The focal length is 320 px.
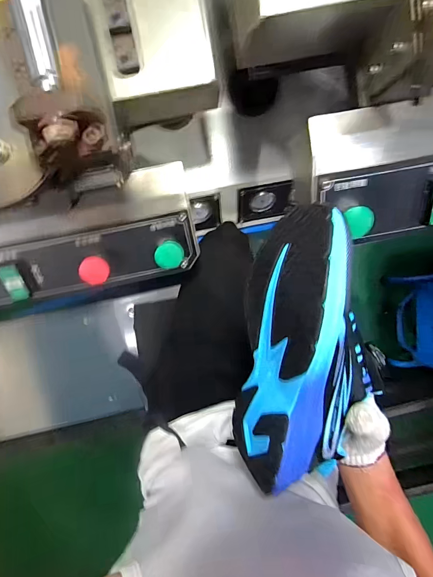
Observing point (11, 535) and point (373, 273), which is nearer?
point (11, 535)

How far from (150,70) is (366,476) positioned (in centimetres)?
52.5

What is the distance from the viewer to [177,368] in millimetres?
611

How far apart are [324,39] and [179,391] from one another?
54.6 centimetres

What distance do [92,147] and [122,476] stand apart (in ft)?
2.366

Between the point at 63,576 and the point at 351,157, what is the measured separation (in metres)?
0.894

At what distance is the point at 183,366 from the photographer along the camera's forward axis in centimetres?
60.9

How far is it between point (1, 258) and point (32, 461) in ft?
1.498

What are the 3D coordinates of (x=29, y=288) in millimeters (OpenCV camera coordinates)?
(-277, 0, 479)

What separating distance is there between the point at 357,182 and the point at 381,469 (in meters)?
0.343

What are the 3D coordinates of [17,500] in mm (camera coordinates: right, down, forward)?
(-393, 419, 639)

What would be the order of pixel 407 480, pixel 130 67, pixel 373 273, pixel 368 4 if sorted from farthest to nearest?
pixel 407 480, pixel 373 273, pixel 130 67, pixel 368 4

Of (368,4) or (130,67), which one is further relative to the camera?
(130,67)

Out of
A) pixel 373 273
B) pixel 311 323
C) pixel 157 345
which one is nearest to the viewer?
pixel 311 323

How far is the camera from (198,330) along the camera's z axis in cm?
61.2

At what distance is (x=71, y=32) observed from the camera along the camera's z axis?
12.14 inches

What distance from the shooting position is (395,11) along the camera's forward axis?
269mm

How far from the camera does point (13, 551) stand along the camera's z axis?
2.004ft

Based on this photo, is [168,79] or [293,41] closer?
[293,41]

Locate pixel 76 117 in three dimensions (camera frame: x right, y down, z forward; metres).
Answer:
(-0.119, -0.145, 0.275)

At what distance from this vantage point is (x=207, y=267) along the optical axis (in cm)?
60.3

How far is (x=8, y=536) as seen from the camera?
2.014 feet

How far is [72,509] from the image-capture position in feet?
2.258
